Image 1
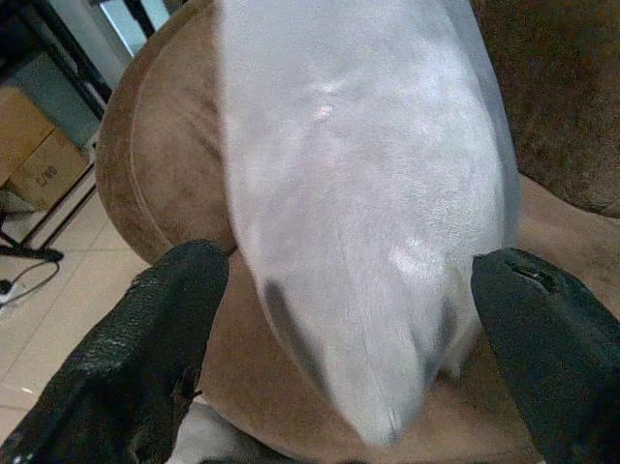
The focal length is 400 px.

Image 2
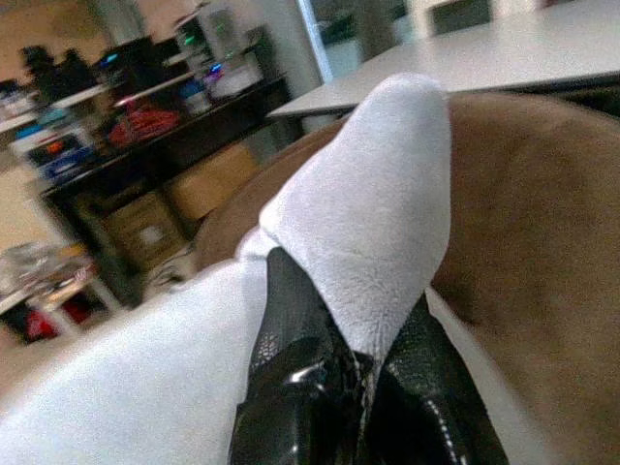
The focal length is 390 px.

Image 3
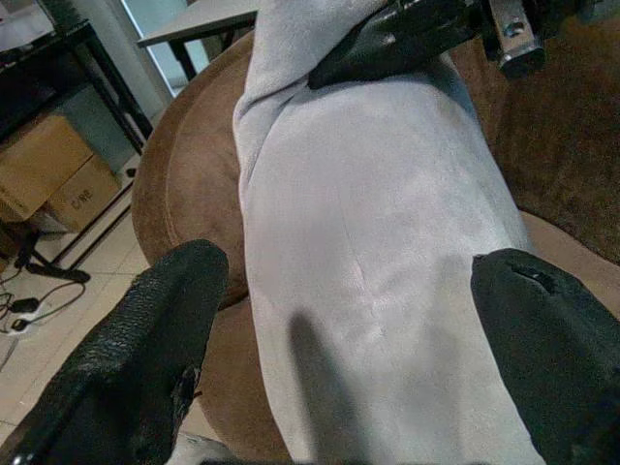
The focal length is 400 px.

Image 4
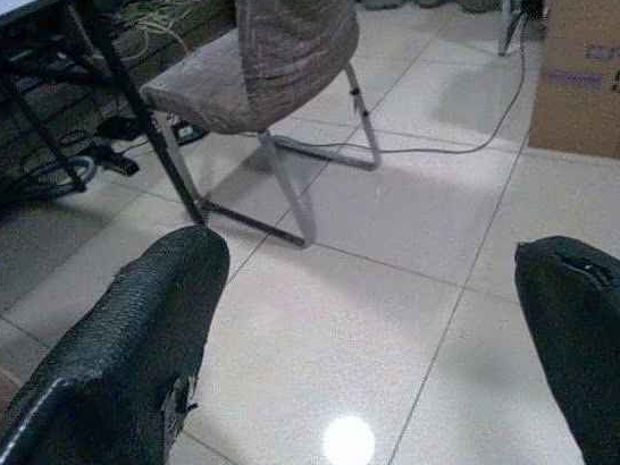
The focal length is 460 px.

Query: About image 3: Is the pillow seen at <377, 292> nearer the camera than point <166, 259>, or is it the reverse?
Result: point <166, 259>
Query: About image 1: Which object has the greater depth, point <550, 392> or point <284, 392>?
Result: point <284, 392>
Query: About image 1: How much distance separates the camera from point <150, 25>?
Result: around 0.944 metres
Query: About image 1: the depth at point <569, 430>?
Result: around 0.068 metres
